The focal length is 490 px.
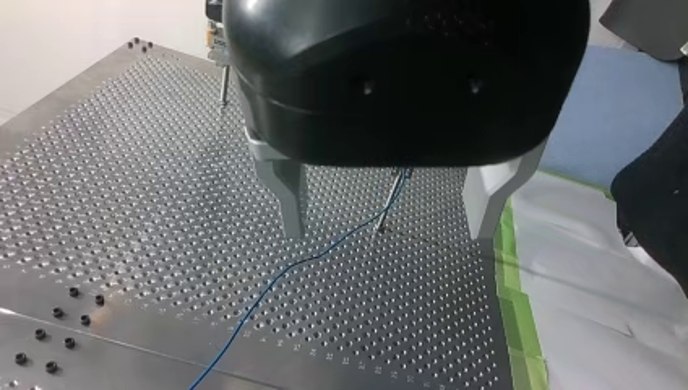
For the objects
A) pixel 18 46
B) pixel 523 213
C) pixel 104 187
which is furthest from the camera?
pixel 18 46

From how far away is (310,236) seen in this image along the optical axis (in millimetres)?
733

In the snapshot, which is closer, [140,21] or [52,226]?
[52,226]

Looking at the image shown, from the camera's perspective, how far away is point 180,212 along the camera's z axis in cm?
69.9

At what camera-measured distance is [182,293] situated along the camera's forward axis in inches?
23.37

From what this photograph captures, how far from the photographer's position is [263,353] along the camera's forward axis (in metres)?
0.560

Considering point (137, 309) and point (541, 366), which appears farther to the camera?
point (541, 366)

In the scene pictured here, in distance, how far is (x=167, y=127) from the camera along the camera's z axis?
0.851 meters

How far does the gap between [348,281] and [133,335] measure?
0.276 metres

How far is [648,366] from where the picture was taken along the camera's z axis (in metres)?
0.722

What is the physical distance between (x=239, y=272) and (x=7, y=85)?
1.646 metres

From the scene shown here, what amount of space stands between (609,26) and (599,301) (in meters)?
1.050

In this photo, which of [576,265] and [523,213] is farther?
[523,213]

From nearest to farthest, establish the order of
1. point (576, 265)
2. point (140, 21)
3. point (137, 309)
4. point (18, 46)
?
point (137, 309) < point (576, 265) < point (140, 21) < point (18, 46)

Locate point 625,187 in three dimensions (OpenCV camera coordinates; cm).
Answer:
(61.4, -5.1, 110.2)

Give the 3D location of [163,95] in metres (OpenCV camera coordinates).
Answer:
(-0.350, -0.216, 0.928)

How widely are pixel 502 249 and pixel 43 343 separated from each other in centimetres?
66.4

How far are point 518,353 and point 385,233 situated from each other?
10.23 inches

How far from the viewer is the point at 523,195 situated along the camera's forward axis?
1003mm

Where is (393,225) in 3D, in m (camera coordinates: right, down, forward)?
(0.072, 0.024, 0.809)

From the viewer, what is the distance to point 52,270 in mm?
569

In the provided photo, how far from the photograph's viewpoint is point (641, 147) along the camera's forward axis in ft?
4.096

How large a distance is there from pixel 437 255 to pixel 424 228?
2.53 inches
